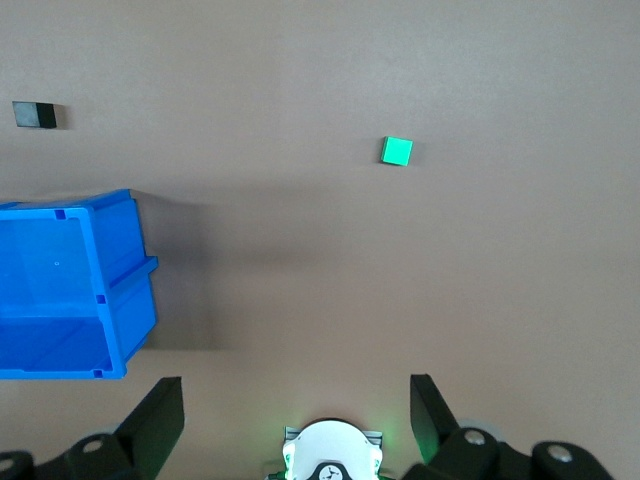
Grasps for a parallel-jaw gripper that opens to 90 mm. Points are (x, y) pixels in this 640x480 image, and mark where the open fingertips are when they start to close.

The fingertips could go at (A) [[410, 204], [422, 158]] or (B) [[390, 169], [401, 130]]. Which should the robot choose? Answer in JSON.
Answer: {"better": "B", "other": "misses"}

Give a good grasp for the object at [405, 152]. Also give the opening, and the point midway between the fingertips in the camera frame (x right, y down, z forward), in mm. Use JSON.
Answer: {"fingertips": [[376, 147], [414, 153]], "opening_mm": 57, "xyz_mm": [107, -134, 568]}

